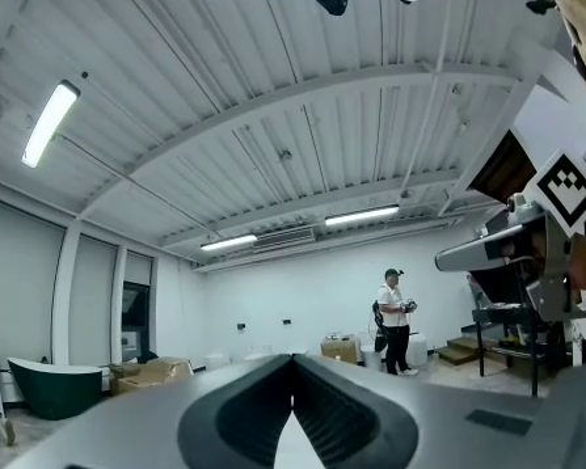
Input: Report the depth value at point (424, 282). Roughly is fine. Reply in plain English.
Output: About 3.5 m.
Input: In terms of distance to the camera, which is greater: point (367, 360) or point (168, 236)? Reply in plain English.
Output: My answer is point (168, 236).
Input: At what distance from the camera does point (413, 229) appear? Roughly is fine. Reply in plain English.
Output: Estimated at 3.8 m.
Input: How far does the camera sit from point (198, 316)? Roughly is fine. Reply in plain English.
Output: The camera is 4.2 m from point (198, 316).
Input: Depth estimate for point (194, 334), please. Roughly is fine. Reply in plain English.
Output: Around 3.9 m.
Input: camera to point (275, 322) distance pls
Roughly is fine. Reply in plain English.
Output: Around 3.9 m.
